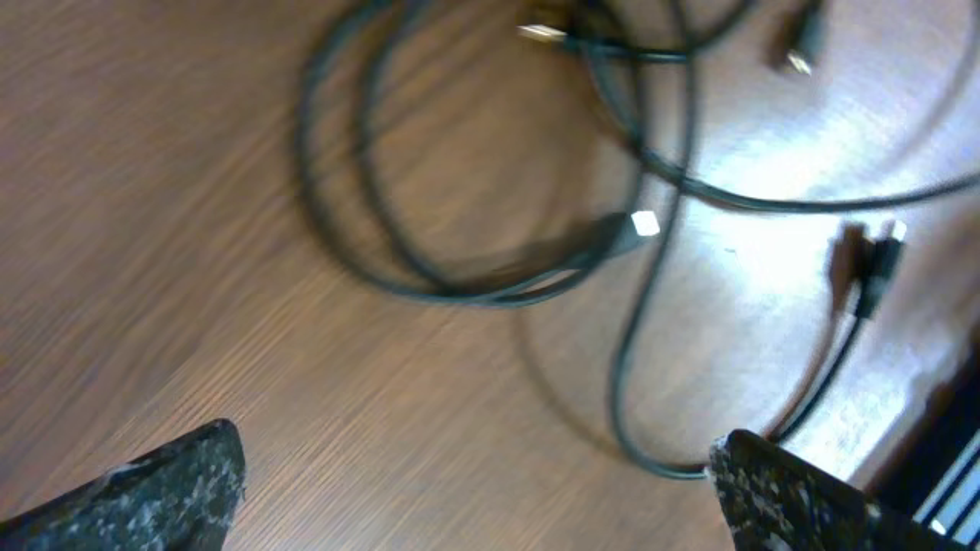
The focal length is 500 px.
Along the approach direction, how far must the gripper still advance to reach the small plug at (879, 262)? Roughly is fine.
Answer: 16 cm
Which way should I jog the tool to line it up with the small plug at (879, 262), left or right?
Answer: Right
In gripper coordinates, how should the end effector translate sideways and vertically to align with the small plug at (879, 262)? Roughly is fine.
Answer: Right: 20 cm, down: 3 cm
